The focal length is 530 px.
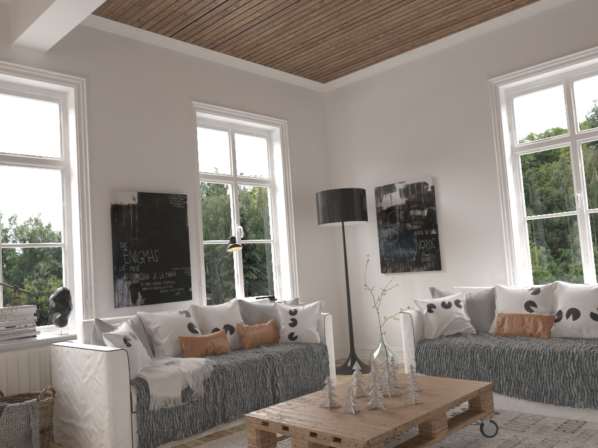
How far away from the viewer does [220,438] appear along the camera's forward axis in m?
3.33

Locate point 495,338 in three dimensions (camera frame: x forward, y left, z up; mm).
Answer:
(3700, -1367, -793)

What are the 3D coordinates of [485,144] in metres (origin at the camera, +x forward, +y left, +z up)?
(4.81, -1.68, 0.72)

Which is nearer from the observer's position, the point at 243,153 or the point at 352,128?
the point at 243,153

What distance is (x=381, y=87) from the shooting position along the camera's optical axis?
18.4 ft

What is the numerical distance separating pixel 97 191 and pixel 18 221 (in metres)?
0.58

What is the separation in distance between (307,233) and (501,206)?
2.00m

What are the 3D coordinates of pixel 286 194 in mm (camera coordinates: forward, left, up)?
(5599, 129, 306)

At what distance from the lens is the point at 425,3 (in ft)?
14.2

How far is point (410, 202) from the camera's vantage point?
5.32 metres

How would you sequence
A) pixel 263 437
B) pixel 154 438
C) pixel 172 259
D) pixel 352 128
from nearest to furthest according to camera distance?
pixel 263 437 < pixel 154 438 < pixel 172 259 < pixel 352 128

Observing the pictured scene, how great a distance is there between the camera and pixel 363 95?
228 inches

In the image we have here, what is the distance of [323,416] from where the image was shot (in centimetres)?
259

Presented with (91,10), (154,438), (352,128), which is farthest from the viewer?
(352,128)

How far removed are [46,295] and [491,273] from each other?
3.68 m

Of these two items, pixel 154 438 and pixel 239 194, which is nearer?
pixel 154 438

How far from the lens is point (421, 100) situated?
17.3 ft

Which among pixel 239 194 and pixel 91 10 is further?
pixel 239 194

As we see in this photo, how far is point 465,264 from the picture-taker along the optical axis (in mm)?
4935

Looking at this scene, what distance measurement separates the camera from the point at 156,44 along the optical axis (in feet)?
15.2

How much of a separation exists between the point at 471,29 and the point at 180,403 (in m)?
4.00

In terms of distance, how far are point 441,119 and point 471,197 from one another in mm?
817

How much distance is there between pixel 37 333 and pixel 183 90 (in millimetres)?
2363
